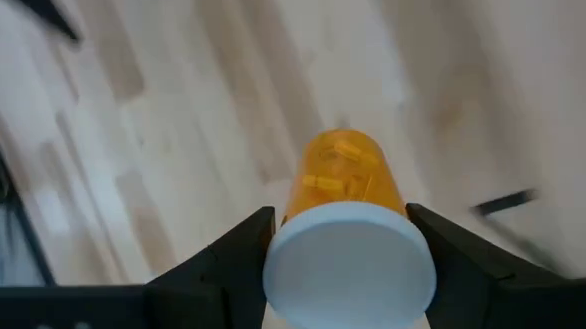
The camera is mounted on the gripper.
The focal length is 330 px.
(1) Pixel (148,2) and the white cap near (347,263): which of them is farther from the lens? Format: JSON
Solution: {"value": "pixel (148,2)"}
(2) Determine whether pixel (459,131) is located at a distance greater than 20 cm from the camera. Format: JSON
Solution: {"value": true}
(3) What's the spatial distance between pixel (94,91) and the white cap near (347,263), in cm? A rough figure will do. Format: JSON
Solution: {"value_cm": 41}
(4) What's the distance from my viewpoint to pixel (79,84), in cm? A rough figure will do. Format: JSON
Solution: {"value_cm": 39}
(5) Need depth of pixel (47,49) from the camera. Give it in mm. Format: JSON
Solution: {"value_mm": 396}
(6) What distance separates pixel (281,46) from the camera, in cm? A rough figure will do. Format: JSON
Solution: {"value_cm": 33}
